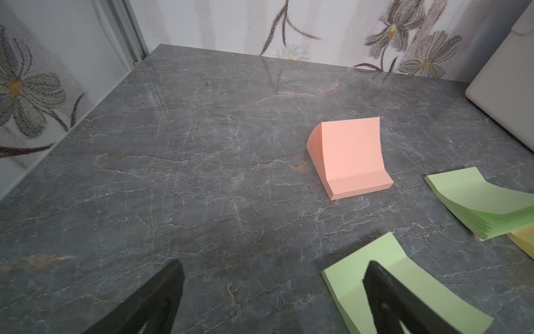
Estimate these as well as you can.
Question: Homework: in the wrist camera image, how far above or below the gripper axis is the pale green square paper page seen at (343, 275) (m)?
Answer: Down: 0.05 m

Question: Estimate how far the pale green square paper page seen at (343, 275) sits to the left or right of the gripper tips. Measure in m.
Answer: Right: 0.06 m

